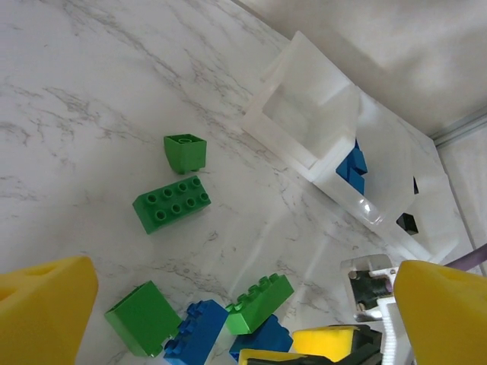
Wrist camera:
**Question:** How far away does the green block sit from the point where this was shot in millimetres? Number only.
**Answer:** 202

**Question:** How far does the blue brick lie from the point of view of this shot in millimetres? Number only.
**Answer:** 217

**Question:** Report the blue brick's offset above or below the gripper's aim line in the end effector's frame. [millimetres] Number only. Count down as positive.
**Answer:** 132

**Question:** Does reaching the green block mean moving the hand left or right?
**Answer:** left

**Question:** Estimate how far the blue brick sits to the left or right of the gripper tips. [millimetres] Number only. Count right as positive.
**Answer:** -36

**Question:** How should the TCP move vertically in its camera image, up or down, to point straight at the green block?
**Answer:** down

